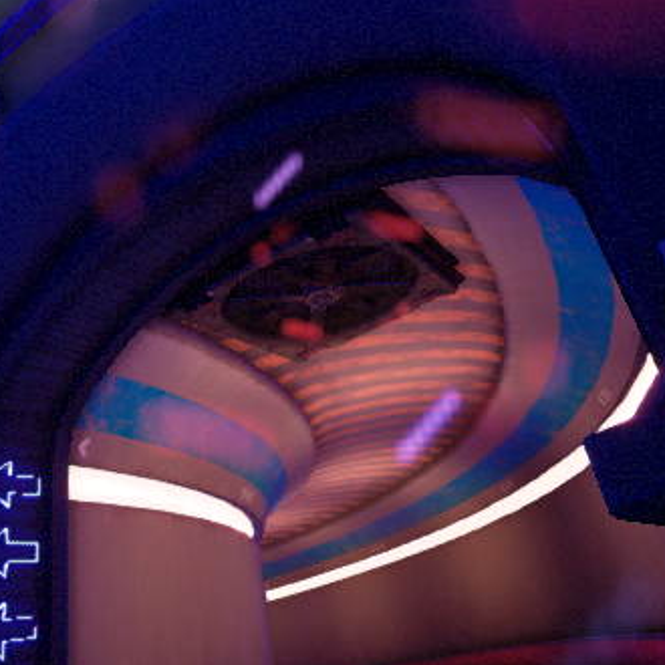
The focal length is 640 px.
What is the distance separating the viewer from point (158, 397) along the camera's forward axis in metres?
18.2

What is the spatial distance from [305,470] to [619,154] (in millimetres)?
27848

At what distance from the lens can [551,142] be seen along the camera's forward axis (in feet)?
26.2

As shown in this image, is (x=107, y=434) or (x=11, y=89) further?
(x=107, y=434)

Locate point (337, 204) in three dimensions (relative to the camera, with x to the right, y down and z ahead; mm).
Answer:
(104, -2703, 13224)

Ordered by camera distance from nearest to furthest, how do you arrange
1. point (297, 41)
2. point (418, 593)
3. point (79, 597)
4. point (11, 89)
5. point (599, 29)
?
point (599, 29)
point (297, 41)
point (11, 89)
point (79, 597)
point (418, 593)

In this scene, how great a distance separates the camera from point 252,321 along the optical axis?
691 inches

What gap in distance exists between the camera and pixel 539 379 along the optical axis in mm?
24720

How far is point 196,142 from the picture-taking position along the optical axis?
1196cm

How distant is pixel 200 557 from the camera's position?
67.0 feet

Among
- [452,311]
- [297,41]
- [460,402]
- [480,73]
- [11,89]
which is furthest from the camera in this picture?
[460,402]

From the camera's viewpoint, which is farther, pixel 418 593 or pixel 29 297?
pixel 418 593

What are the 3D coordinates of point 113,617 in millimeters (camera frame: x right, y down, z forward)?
(-5273, 6800, 16216)

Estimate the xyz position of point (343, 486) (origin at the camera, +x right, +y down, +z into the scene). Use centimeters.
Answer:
(72, 974, 4241)

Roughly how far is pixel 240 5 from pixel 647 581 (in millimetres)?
24275

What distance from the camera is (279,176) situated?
12529 mm

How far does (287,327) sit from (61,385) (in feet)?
20.0

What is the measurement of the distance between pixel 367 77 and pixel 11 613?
40.5 feet

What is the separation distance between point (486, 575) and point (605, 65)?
38473 millimetres

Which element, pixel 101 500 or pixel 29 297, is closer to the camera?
pixel 29 297

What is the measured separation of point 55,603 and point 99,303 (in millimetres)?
6328

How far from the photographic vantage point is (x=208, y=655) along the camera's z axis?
1927cm

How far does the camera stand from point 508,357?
23.3 metres
